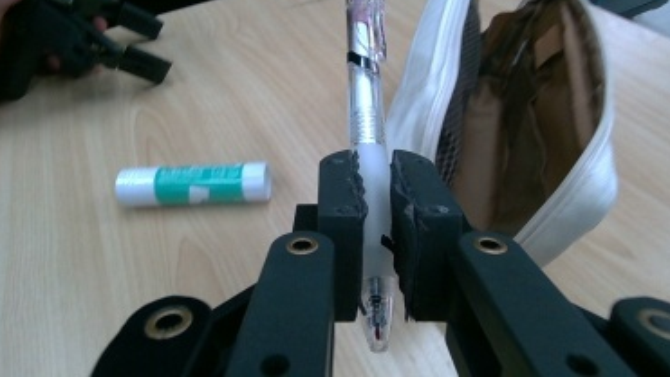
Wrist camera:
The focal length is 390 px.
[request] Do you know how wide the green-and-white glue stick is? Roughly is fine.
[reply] I'd put it at 1in.
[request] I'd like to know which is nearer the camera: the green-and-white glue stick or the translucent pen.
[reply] The translucent pen, by the look of it.
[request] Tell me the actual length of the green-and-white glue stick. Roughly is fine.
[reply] It's 4in long.
